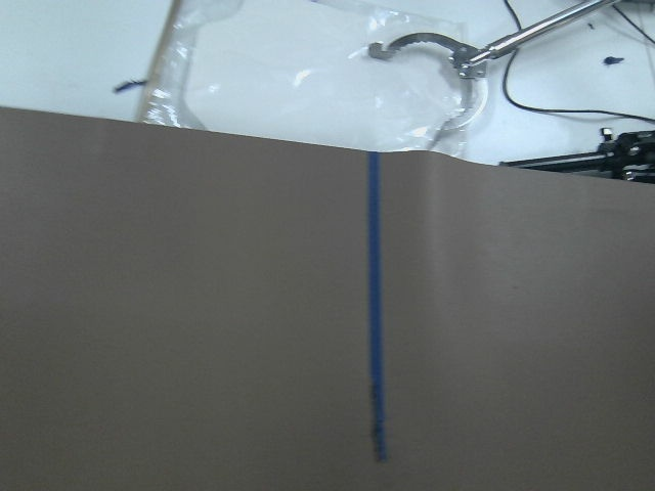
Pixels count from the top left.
The camera is separated from the spot at pixel (584, 85) by 61.5 centimetres.
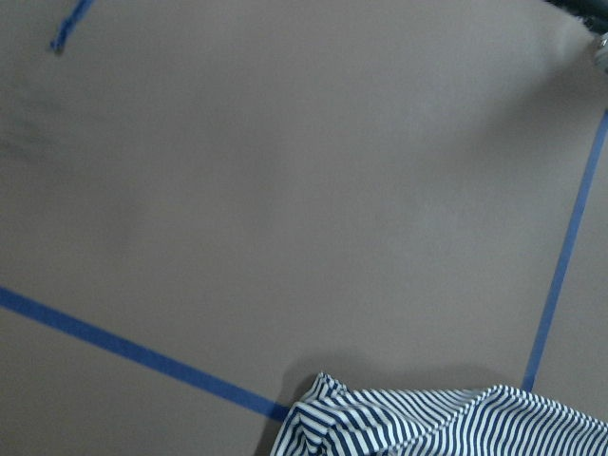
The camera is separated from the spot at pixel (17, 47) by 26.4 centimetres.
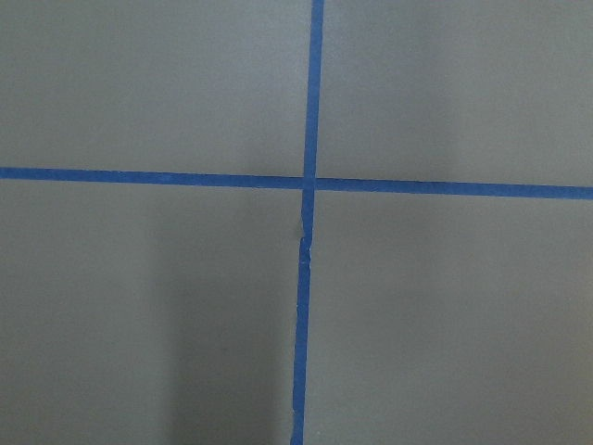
The camera is separated from the spot at pixel (465, 81) by 35.2 centimetres.
